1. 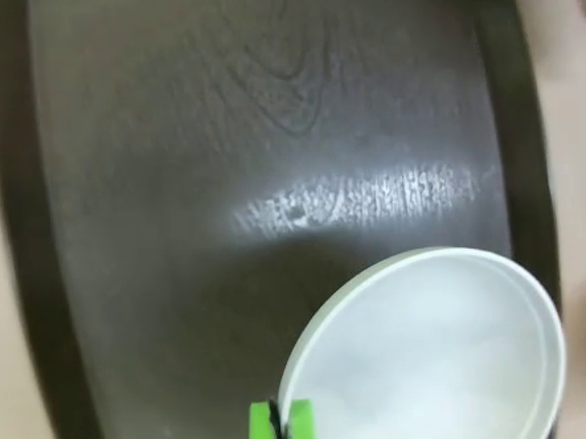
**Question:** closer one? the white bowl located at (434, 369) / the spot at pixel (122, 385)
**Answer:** The white bowl located at (434, 369) is in front.

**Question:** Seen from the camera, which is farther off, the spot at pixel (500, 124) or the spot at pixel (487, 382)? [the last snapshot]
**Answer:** Farther: the spot at pixel (500, 124)

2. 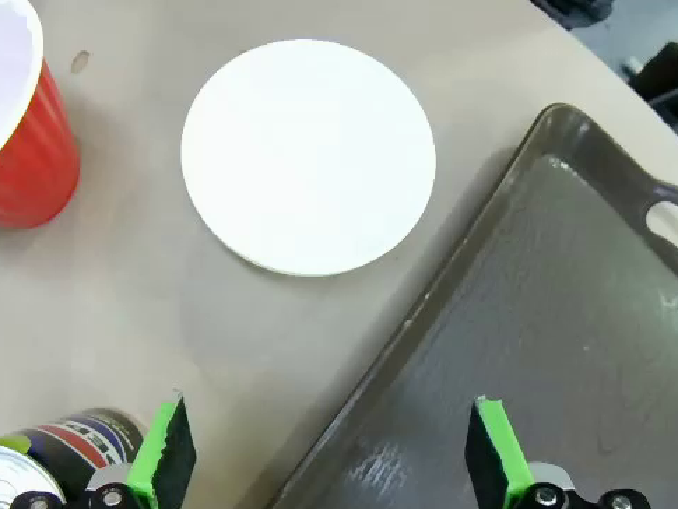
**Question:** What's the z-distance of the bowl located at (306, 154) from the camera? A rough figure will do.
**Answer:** 21 cm.

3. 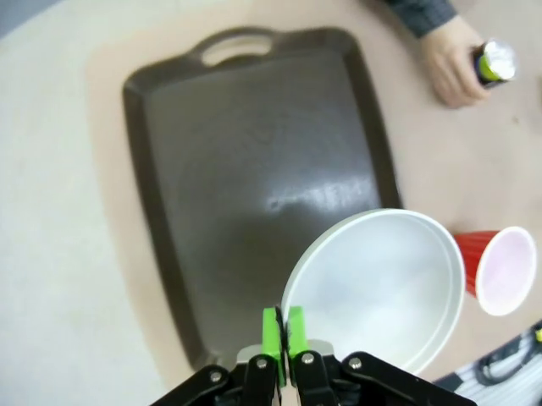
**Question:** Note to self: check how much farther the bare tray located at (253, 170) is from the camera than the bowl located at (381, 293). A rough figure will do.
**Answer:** I'd say 19 cm.

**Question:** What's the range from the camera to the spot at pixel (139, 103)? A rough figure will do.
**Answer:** Depth: 33 cm.

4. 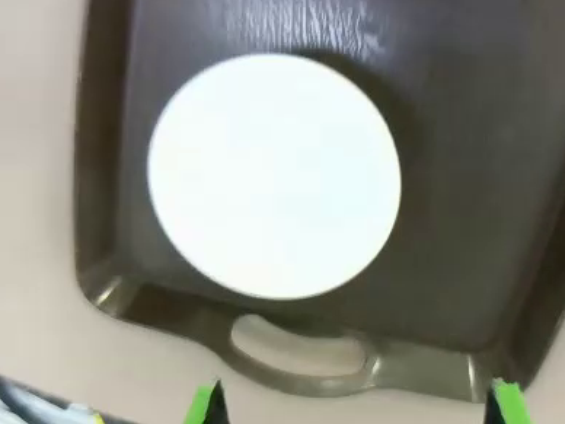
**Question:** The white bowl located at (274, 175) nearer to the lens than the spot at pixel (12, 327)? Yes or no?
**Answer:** Yes

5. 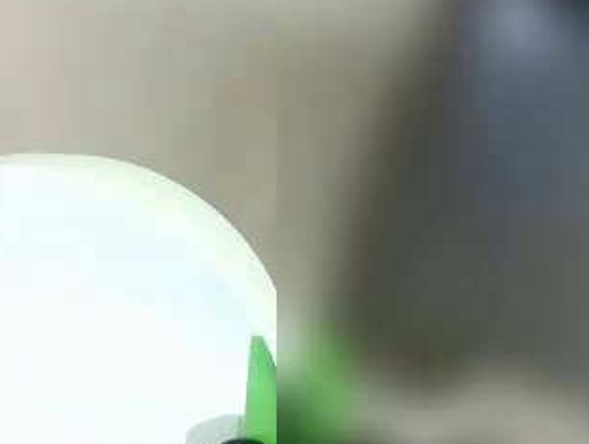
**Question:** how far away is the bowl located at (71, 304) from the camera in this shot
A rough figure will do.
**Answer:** Looks like 16 cm.

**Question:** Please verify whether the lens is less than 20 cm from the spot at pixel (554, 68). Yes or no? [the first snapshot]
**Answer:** No

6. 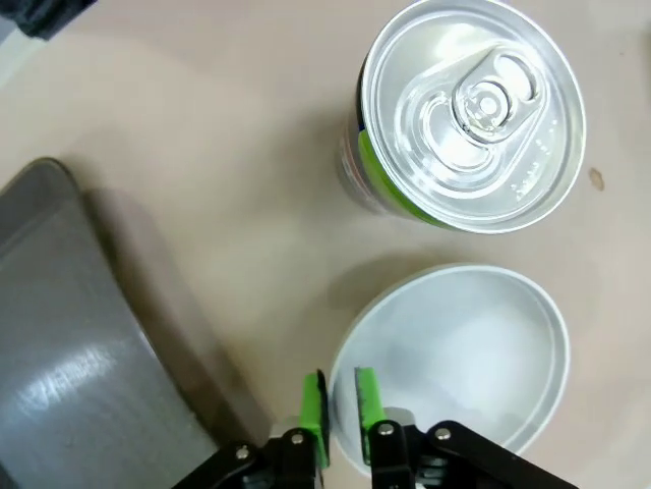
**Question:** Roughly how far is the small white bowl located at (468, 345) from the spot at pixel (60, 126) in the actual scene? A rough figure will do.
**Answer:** roughly 25 cm

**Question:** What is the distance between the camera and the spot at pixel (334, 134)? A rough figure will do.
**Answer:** About 17 cm.

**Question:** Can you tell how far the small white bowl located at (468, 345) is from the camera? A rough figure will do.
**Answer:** About 16 cm from the camera.

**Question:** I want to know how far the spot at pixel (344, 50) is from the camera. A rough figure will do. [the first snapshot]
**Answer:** I'd estimate 25 cm.

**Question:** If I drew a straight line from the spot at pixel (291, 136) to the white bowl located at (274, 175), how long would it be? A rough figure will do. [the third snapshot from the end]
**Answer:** Looks like 2 cm.

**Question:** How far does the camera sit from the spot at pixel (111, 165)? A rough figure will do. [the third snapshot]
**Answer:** Roughly 34 cm.

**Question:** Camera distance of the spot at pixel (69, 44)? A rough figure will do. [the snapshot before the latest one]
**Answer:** About 31 cm.

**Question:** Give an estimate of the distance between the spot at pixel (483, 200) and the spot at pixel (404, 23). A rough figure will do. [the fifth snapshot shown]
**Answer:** It comes to 10 cm.

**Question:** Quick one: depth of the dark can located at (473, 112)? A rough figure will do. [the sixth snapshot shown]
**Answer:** I'd say 6 cm.

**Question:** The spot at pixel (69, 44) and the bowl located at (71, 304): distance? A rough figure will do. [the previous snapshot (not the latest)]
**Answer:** Best guess: 19 cm.

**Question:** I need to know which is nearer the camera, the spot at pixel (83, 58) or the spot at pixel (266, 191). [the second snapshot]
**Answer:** That would be the spot at pixel (266, 191).

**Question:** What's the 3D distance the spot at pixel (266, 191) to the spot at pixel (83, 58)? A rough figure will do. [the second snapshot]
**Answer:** Looks like 16 cm.

